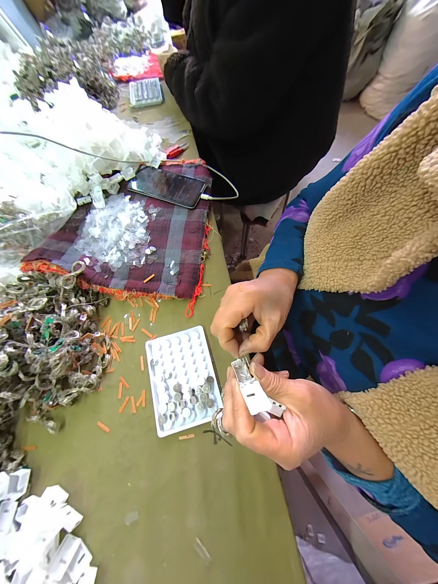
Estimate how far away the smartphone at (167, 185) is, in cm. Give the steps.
Edges: (131, 179), (200, 199)
Physical span parallel to the image plane ≈ 15.4 cm
Span in the image = √((200 - 131)² + (199 - 179)²) = 72 px
Focal length ≈ 180 px
Depth = focal length · physical span / span in the image = 180 · 15.4 / 72 = 38.5 cm
